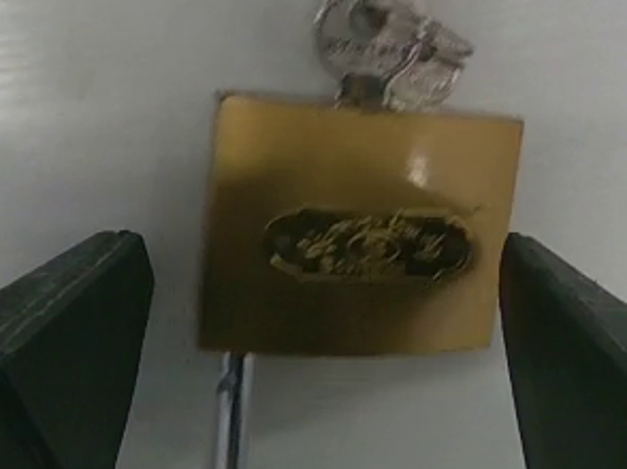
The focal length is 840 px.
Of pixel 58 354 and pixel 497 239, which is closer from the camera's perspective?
pixel 58 354

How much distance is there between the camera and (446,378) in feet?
0.56

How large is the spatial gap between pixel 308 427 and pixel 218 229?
0.161 ft

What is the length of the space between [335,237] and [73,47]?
0.06 metres

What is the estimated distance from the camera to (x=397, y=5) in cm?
15.1

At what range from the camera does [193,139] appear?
5.91 inches

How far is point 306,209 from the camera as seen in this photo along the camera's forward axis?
13.8 cm

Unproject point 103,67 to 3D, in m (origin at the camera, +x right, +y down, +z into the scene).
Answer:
(-0.037, -0.029, 0.144)

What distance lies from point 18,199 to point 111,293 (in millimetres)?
29

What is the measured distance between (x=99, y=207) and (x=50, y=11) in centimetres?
3.5

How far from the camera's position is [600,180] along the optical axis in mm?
169

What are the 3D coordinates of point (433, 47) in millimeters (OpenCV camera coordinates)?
(22, -34, 152)

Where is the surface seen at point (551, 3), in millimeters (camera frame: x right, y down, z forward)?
(46, -45, 159)

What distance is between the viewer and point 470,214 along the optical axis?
0.15m

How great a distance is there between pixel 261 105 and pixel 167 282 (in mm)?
40

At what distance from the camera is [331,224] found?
13.9cm

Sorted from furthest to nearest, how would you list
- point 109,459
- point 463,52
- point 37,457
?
point 463,52, point 109,459, point 37,457

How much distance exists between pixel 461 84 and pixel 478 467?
0.08 meters

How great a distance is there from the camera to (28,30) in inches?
5.54

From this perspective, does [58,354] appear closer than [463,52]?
Yes

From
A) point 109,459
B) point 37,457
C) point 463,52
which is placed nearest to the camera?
point 37,457

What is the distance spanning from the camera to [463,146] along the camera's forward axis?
0.14 metres

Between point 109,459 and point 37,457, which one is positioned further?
point 109,459
